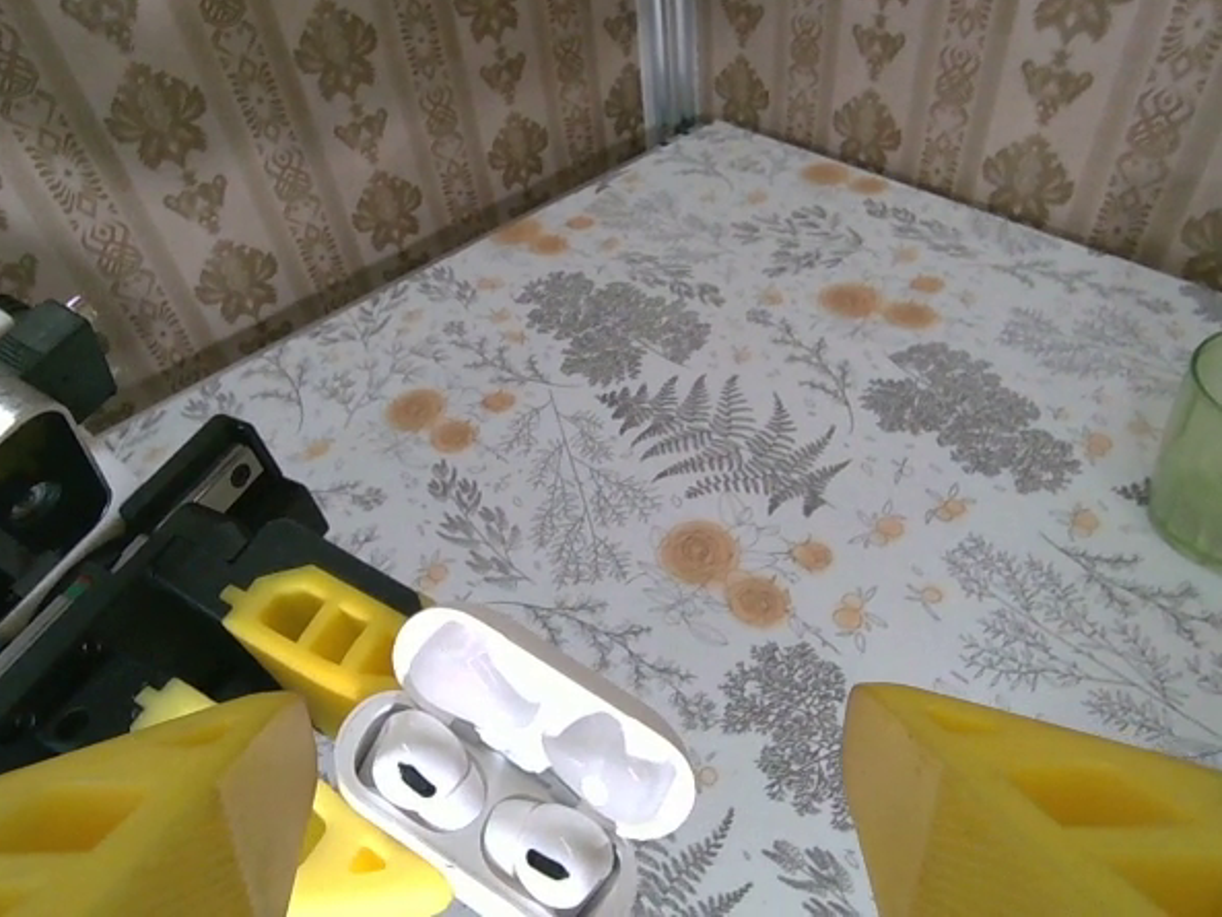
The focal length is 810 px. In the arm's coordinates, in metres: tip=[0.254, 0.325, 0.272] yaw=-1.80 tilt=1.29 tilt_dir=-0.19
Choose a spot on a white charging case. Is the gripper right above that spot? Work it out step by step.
White charging case: at (491, 804)
Spot straight below the gripper: below the picture
Gap right in the picture ~ -0.022 m
Gap up in the picture ~ 0.014 m
Picture right, in the arm's axes = (cos(yaw), sin(yaw)) = (cos(-1.80), sin(-1.80)) = (-0.227, -0.974)
Picture up, in the arm's axes = (-sin(yaw), cos(yaw)) = (0.974, -0.227)
Move = gap right * picture right + gap up * picture up = -0.022 * (-0.227, -0.974) + 0.014 * (0.974, -0.227) = (0.019, 0.018) m
Target = tip + move = (0.254, 0.325) + (0.019, 0.018) = (0.273, 0.343) m
Distance to move = sqrt(0.019**2 + 0.018**2) = 0.026 m
Lined up (within 0.02 m)? 0.026 >= 0.02, so no
